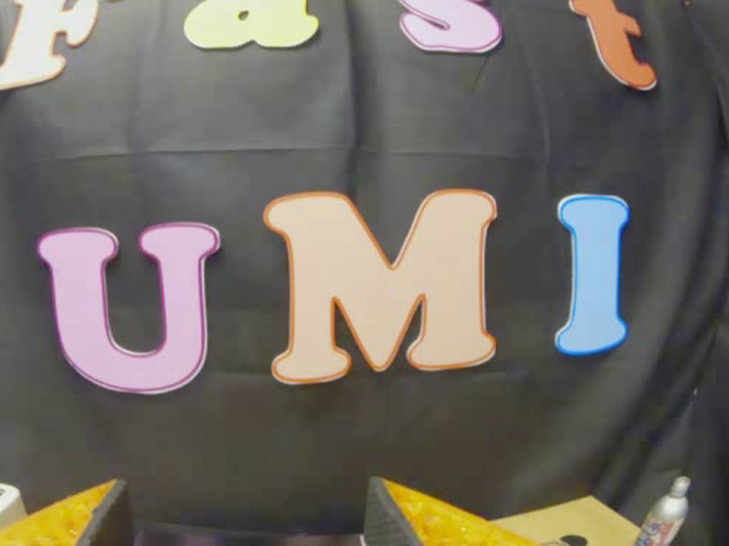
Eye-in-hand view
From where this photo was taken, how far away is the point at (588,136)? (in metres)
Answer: 0.853 metres
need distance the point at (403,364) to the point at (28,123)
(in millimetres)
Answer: 817 millimetres
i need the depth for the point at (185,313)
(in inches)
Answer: 27.4 inches
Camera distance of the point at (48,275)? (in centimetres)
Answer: 65.9 centimetres
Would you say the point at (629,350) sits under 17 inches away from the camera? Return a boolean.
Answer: False
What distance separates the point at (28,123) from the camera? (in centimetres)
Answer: 66.0 centimetres
